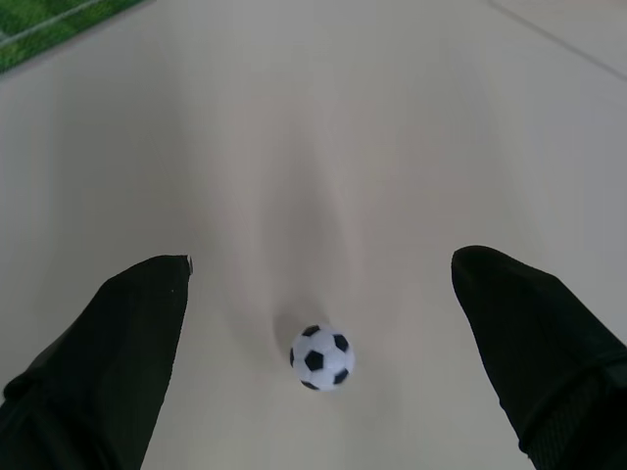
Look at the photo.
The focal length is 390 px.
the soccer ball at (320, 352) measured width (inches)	0.8
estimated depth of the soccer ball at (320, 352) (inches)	5.4
